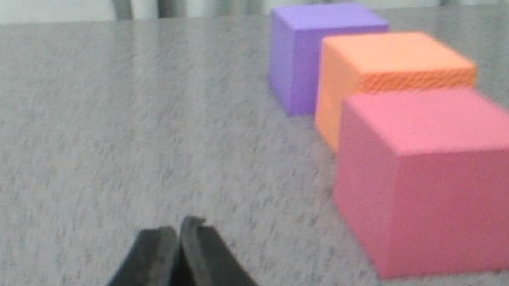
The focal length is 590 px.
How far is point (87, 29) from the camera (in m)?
0.595
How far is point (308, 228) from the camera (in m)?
0.275
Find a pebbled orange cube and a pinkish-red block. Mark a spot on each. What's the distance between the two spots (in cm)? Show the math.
Pebbled orange cube: pixel (390, 61), depth ≈ 30.5 cm
Pinkish-red block: pixel (442, 173), depth ≈ 22.2 cm
Gap across the image ≈ 5.2 cm
Depth gap = 30.5 - 22.2 = 8.3 cm
Straight-line distance = √(gap across the image² + depth gap²) = √(5.2² + 8.3²) = 9.8 cm
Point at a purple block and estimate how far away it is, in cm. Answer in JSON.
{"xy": [299, 27], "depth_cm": 37.1}
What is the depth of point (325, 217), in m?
0.283
